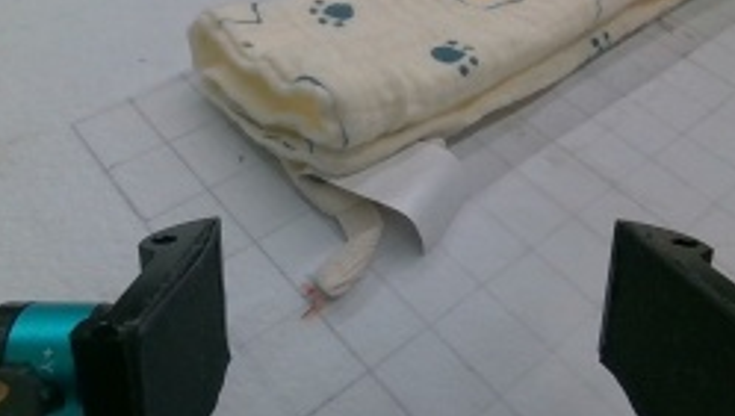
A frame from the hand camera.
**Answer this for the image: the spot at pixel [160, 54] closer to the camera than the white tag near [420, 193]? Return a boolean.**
false

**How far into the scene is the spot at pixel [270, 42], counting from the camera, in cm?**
18.8 centimeters

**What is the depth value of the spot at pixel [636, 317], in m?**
0.094 meters

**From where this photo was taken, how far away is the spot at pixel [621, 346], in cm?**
9.8 centimeters

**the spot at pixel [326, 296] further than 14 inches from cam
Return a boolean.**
false

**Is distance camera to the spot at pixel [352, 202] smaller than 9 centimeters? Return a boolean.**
false

